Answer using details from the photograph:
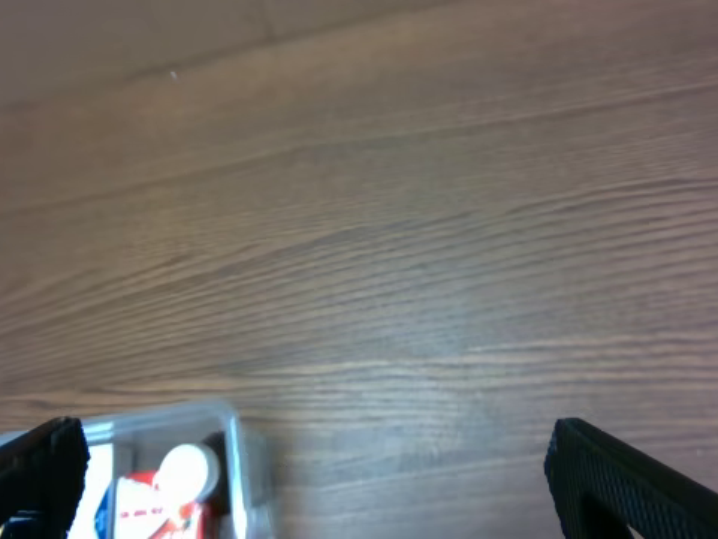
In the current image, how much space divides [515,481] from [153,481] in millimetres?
260

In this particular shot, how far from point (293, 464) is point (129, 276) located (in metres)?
0.243

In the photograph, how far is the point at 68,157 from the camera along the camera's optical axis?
531 mm

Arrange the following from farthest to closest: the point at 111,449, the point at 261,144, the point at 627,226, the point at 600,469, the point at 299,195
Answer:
the point at 261,144
the point at 299,195
the point at 627,226
the point at 111,449
the point at 600,469

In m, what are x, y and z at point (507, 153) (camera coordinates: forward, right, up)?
(0.450, 0.132, 0.104)

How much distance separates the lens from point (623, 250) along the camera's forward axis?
403mm

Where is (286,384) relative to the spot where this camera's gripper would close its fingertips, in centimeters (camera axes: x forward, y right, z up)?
(30.4, -5.1, -6.0)

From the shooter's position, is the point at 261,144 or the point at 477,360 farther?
the point at 261,144

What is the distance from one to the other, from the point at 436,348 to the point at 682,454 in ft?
0.568

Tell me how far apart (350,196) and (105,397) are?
28.9cm

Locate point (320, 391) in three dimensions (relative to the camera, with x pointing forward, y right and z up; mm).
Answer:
(392, -32, -98)

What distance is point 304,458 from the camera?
14.71 inches

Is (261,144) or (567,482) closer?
(567,482)

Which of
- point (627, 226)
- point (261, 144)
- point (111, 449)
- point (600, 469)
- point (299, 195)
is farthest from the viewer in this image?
point (261, 144)

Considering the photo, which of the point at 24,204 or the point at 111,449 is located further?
the point at 24,204

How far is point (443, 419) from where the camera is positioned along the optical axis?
1.220 feet

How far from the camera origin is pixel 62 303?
458mm

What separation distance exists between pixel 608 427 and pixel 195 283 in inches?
13.88

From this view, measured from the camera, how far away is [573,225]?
0.416 m

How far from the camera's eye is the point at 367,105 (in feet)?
1.624

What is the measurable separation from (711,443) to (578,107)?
0.289 metres

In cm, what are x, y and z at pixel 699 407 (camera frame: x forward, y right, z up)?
(35.4, 23.1, -9.4)

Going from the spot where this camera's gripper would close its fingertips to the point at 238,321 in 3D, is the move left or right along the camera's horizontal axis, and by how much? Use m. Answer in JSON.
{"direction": "left", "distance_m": 0.098}

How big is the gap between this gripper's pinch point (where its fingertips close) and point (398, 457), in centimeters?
29.4

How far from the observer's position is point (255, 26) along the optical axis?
1.741ft

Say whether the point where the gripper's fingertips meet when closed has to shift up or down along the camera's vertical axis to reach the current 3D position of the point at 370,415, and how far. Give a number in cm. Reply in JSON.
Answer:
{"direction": "down", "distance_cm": 7.9}

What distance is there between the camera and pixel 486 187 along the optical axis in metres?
0.440
